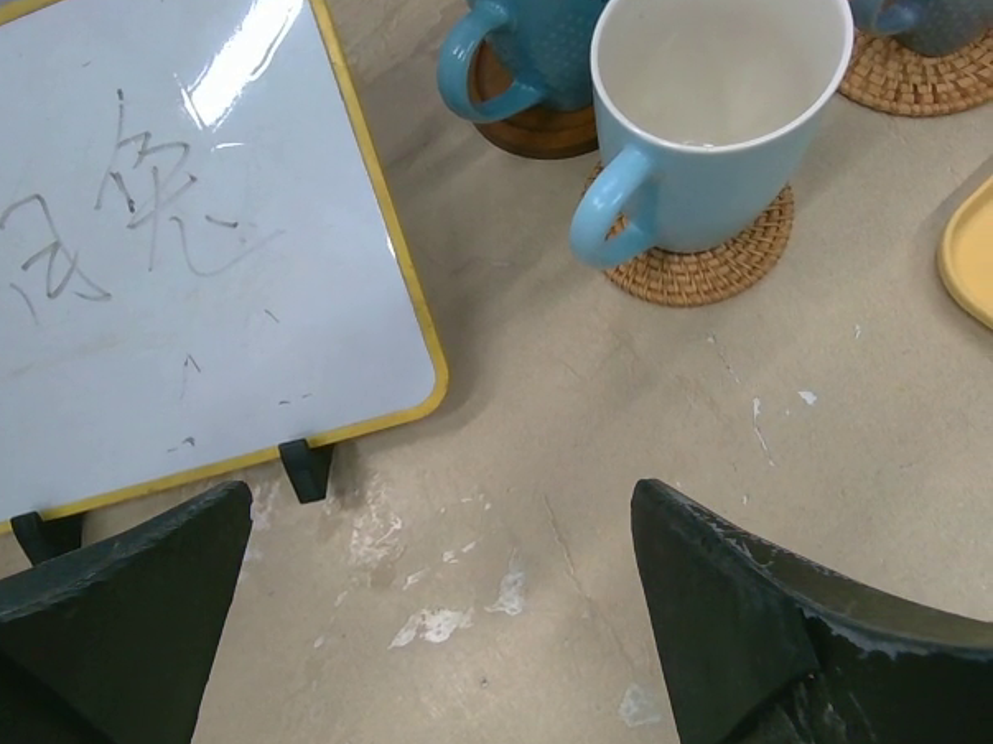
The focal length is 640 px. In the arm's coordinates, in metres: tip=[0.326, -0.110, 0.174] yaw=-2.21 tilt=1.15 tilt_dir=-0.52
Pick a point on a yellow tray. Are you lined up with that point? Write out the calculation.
Yellow tray: pixel (965, 255)
Spot straight below the gripper: (542, 543)
Gap right in the image ≈ 0.192 m
Gap up in the image ≈ 0.118 m
Image right, in the arm's axes = (cos(yaw), sin(yaw)) = (cos(-2.21), sin(-2.21)) = (-0.597, -0.803)
Image up, in the arm's axes = (-sin(yaw), cos(yaw)) = (0.803, -0.597)
Move = gap right · image right + gap up · image up = 0.192 · (-0.597, -0.803) + 0.118 · (0.803, -0.597) = (-0.020, -0.225) m
New position = tip + move = (0.326, -0.110) + (-0.020, -0.225) = (0.306, -0.335) m
Distance to move = √((-0.020)² + (-0.225)²) = 0.226 m
Lined up (within 0.02 m)? 0.226 ≥ 0.02, so no
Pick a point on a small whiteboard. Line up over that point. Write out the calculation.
Small whiteboard: pixel (178, 285)
Spot straight below the gripper: (542, 543)
Gap right in the image ≈ -0.146 m
Gap up in the image ≈ 0.108 m
Image right, in the arm's axes = (cos(yaw), sin(yaw)) = (cos(-2.21), sin(-2.21)) = (-0.597, -0.803)
Image up, in the arm's axes = (-sin(yaw), cos(yaw)) = (0.803, -0.597)
Move = gap right · image right + gap up · image up = -0.146 · (-0.597, -0.803) + 0.108 · (0.803, -0.597) = (0.174, 0.053) m
New position = tip + move = (0.326, -0.110) + (0.174, 0.053) = (0.500, -0.057) m
Distance to move = √(0.174² + 0.053²) = 0.182 m
Lined up before moving (within 0.02 m)? 0.182 ≥ 0.02, so no
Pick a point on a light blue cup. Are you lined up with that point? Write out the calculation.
Light blue cup: pixel (717, 79)
Spot straight below the gripper: (542, 543)
Gap right in the image ≈ 0.090 m
Gap up in the image ≈ 0.182 m
Image right, in the arm's axes = (cos(yaw), sin(yaw)) = (cos(-2.21), sin(-2.21)) = (-0.597, -0.803)
Image up, in the arm's axes = (-sin(yaw), cos(yaw)) = (0.803, -0.597)
Move = gap right · image right + gap up · image up = 0.090 · (-0.597, -0.803) + 0.182 · (0.803, -0.597) = (0.092, -0.181) m
New position = tip + move = (0.326, -0.110) + (0.092, -0.181) = (0.418, -0.291) m
Distance to move = √(0.092² + (-0.181)²) = 0.203 m
Lined up (within 0.02 m)? 0.203 ≥ 0.02, so no
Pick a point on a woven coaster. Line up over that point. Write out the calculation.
Woven coaster: pixel (713, 275)
Spot straight below the gripper: (542, 543)
Gap right in the image ≈ 0.087 m
Gap up in the image ≈ 0.119 m
Image right, in the arm's axes = (cos(yaw), sin(yaw)) = (cos(-2.21), sin(-2.21)) = (-0.597, -0.803)
Image up, in the arm's axes = (-sin(yaw), cos(yaw)) = (0.803, -0.597)
Move = gap right · image right + gap up · image up = 0.087 · (-0.597, -0.803) + 0.119 · (0.803, -0.597) = (0.044, -0.141) m
New position = tip + move = (0.326, -0.110) + (0.044, -0.141) = (0.370, -0.251) m
Distance to move = √(0.044² + (-0.141)²) = 0.148 m
Lined up before moving (within 0.02 m)? 0.148 ≥ 0.02, so no
